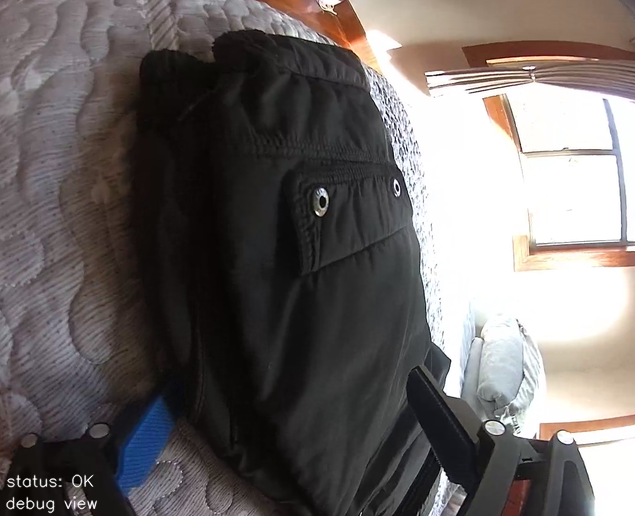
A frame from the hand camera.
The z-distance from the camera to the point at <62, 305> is 6.5 centimetres.
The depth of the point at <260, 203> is 9.7 centimetres.
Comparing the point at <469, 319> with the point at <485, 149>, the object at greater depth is the point at <485, 149>.
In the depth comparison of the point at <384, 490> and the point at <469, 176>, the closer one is the point at <384, 490>.
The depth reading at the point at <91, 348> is 7.1 centimetres.
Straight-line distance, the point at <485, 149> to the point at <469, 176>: 24.4 centimetres.
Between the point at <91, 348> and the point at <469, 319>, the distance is 162.7 centimetres.
